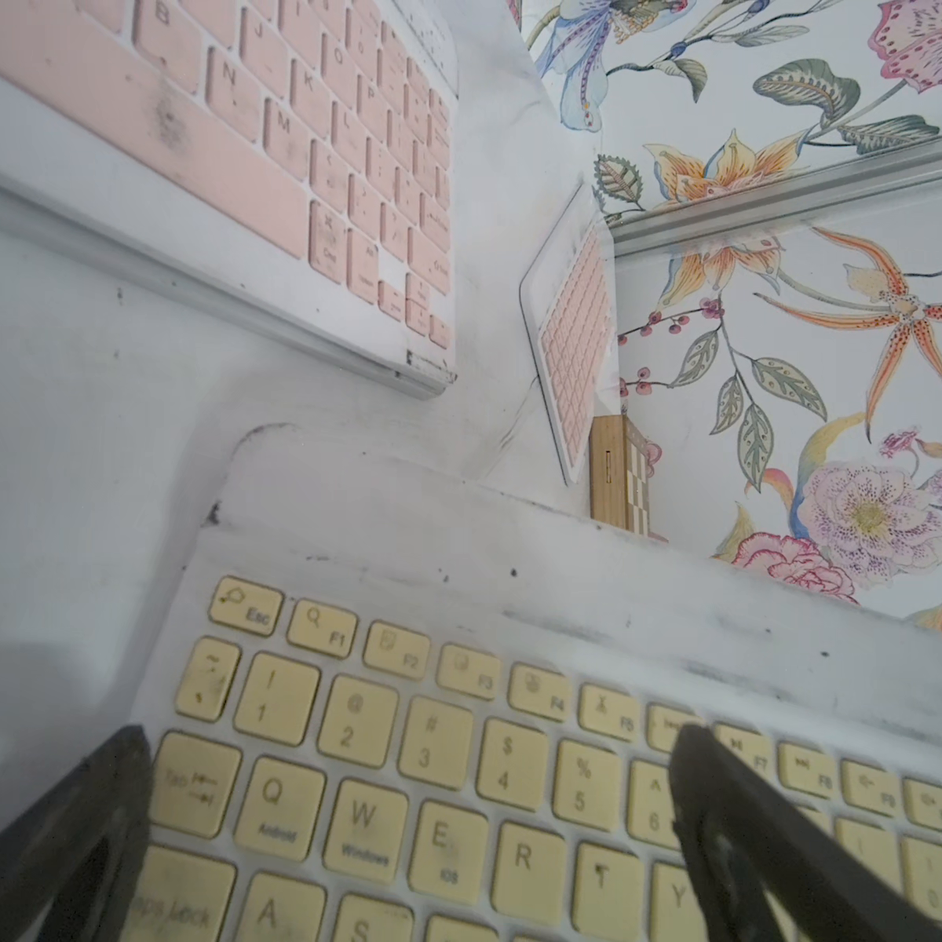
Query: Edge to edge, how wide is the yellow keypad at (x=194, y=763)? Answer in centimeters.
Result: 1.3 cm
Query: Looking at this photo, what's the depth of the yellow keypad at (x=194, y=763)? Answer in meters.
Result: 0.092 m
